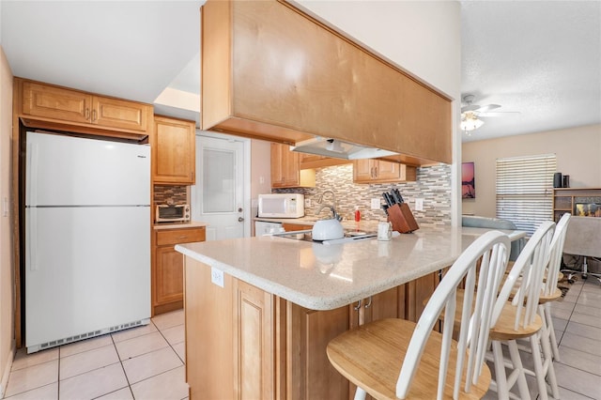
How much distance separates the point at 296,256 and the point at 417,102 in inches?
61.7

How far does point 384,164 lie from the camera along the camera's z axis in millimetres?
2961

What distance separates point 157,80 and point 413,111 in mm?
1995

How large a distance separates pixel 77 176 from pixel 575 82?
490cm

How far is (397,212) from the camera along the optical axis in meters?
2.06

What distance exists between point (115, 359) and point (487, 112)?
4825mm

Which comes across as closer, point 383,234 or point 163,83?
point 383,234

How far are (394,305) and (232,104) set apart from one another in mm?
1148

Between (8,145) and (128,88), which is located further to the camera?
(128,88)

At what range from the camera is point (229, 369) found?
1.19 meters

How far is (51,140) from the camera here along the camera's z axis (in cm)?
219

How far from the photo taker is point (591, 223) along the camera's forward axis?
402 centimetres

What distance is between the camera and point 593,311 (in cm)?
294

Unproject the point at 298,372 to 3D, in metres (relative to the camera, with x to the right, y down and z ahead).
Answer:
(-0.01, 0.56, 0.94)

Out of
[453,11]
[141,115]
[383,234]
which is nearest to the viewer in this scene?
[383,234]

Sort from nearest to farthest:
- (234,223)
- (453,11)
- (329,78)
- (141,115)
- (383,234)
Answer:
1. (329,78)
2. (383,234)
3. (453,11)
4. (141,115)
5. (234,223)

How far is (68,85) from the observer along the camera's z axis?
7.64 ft

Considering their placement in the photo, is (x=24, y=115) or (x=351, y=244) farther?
(x=24, y=115)

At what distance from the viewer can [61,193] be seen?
2236 millimetres

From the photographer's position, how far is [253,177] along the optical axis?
4336 millimetres

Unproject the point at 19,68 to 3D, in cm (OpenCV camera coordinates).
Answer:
(-199, -94, 204)

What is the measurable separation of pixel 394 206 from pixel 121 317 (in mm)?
2471

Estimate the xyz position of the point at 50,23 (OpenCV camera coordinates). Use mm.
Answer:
(-1393, -985, 1603)
